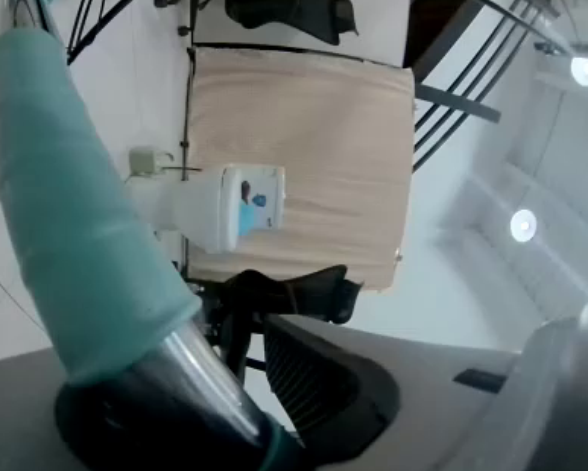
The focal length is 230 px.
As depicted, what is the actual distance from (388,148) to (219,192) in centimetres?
153.7

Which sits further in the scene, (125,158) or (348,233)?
(348,233)

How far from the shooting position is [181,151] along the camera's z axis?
133.5cm

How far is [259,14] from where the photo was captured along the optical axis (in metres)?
0.881

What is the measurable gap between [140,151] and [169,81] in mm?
577

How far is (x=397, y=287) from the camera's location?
442.0 cm

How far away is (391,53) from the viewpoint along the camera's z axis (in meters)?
1.585

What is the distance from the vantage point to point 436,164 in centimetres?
389.6

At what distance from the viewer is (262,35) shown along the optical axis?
1270 millimetres

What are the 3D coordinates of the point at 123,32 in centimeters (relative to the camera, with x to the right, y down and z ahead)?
(-54.6, -69.9, 45.2)

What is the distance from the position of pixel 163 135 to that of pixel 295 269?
4.404 ft

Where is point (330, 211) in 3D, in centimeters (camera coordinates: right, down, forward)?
(27.7, -17.4, 176.9)

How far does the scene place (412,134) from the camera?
5.806ft

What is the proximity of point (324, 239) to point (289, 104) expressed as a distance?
1.036 meters

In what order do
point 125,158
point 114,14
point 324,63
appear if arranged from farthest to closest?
point 324,63 > point 125,158 > point 114,14

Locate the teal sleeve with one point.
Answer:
(66,216)

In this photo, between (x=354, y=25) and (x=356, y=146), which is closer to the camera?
(x=354, y=25)

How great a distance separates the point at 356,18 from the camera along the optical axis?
134.8 cm
